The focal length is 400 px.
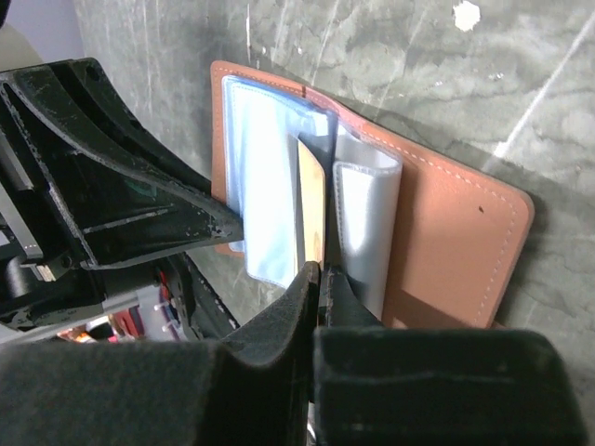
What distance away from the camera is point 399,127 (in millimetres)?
123

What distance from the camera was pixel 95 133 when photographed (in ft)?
0.663

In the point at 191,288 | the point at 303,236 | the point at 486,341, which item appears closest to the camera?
the point at 486,341

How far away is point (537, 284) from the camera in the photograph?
9.6 centimetres

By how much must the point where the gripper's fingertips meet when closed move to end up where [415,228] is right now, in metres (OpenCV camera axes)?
(0.026, -0.016, -0.026)

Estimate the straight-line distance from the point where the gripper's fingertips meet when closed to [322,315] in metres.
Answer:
0.053

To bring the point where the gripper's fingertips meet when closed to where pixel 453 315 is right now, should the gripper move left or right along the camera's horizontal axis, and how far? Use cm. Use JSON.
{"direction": "right", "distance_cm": 3.7}

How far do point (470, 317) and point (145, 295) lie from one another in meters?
0.420

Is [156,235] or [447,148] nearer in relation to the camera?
[447,148]

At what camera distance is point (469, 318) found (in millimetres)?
113

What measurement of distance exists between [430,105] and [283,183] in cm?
8.5

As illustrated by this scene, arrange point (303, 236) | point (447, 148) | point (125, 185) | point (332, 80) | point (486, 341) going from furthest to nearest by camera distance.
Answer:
point (125, 185), point (303, 236), point (332, 80), point (447, 148), point (486, 341)

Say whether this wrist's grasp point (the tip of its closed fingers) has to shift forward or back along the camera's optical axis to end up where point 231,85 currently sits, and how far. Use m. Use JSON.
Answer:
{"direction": "forward", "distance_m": 0.032}

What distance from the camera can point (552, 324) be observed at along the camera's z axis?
95mm

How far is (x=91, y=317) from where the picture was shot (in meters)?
0.424

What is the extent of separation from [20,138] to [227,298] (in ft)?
0.580

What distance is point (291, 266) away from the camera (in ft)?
0.637

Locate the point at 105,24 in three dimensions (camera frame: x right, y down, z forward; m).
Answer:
(-0.195, -0.204, 0.433)

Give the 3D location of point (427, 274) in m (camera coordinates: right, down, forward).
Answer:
(0.041, 0.016, 0.124)

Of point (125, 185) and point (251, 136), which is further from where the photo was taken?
point (125, 185)

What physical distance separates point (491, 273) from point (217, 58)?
18.5 cm

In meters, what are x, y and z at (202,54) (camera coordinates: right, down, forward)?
(-0.055, -0.098, 0.240)

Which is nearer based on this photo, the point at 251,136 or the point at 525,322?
the point at 525,322

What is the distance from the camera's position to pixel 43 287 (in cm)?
39.4

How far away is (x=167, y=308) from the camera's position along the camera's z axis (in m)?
0.515

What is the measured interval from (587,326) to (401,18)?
94mm

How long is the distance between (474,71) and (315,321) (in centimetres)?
7.5
